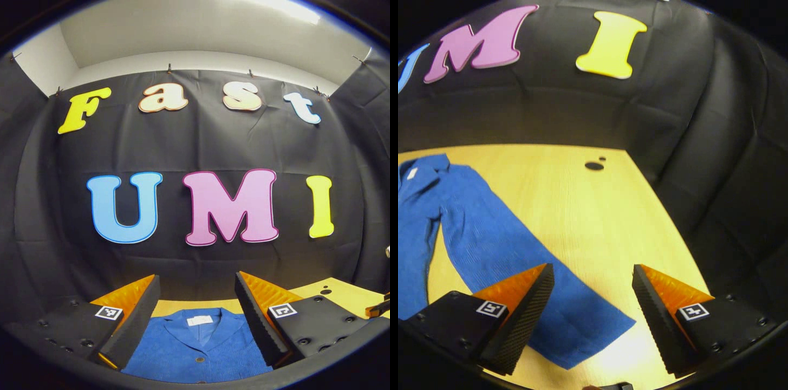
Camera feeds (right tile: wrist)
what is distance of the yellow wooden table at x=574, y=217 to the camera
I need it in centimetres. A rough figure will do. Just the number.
31
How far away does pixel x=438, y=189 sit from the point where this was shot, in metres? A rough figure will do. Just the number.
0.28
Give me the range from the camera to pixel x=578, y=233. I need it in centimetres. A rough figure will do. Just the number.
28
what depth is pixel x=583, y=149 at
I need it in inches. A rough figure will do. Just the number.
22
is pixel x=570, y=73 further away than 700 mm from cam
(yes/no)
No
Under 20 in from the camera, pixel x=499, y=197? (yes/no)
Yes
